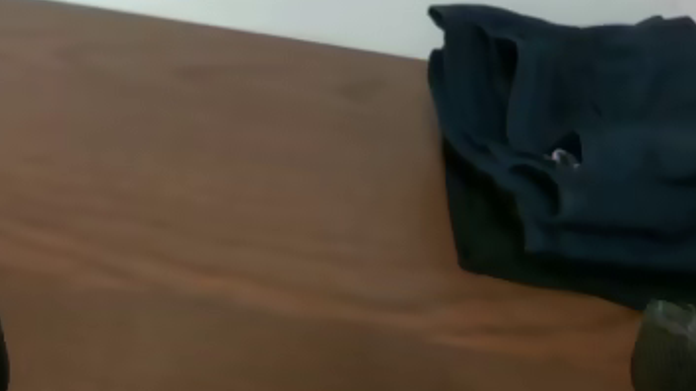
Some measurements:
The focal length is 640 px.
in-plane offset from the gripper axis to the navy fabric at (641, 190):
Right by 0.17 m; down by 0.10 m
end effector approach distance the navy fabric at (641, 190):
0.23 m
